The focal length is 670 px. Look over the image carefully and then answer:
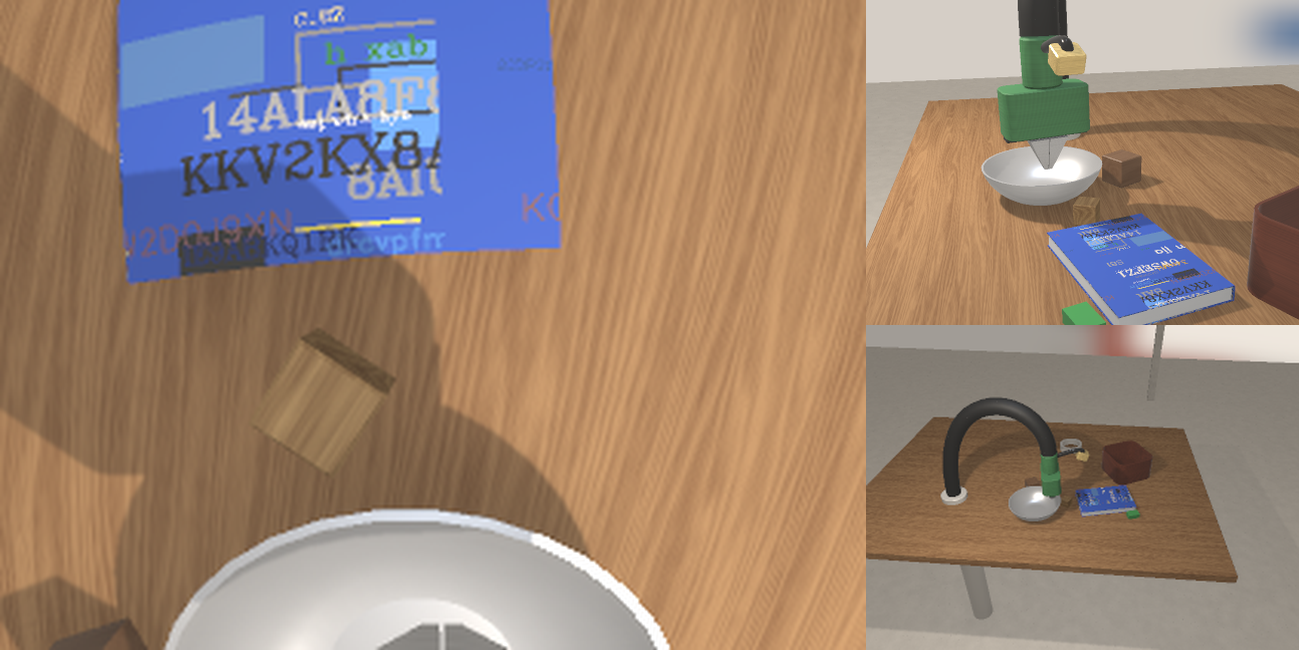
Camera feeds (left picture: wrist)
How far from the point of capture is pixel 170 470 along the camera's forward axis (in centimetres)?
22.2

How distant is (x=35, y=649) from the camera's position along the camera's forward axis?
233 millimetres

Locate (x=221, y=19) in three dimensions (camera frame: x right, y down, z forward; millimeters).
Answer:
(-64, -96, 188)

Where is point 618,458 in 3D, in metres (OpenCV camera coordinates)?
(0.063, 0.044, 0.217)

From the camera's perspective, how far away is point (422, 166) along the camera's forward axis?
0.191 m

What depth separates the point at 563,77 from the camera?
205mm

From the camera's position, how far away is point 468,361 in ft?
0.706

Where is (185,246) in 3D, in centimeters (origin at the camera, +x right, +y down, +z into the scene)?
(-7.4, -2.6, 19.6)

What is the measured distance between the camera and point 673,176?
8.14 inches

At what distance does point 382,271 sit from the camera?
0.213m

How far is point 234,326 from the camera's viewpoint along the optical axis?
21.6cm

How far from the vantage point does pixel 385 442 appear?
219 mm
